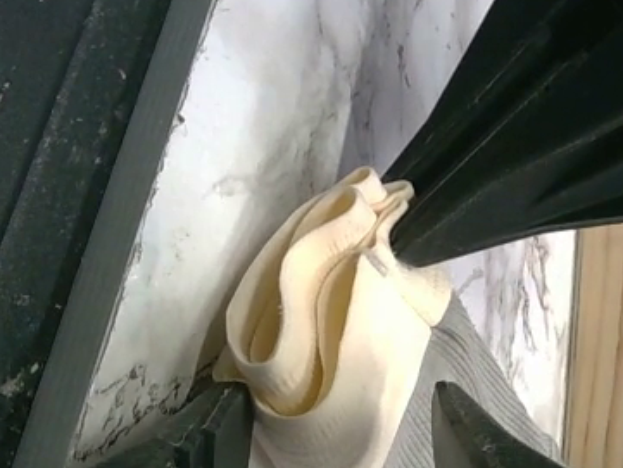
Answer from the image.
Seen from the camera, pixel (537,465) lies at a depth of 90 mm.
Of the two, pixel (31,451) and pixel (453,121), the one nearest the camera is pixel (31,451).
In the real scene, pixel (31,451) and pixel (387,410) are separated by 76 mm, point to point.
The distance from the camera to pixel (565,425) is 328 mm.
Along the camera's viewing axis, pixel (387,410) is 156 mm out.
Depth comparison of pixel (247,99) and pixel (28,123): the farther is pixel (247,99).
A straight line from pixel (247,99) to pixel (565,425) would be 250 mm long.
